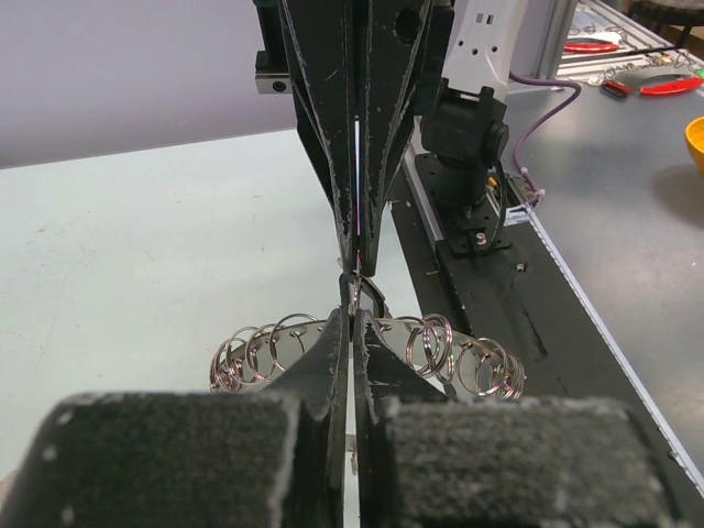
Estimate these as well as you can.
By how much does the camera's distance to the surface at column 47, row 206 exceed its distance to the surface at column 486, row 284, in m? 0.15 m
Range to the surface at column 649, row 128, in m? 0.63 m
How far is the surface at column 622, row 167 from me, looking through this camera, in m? 0.58 m
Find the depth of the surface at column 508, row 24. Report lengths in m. 0.40 m
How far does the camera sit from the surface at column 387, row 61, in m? 0.13 m
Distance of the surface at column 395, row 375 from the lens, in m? 0.09 m
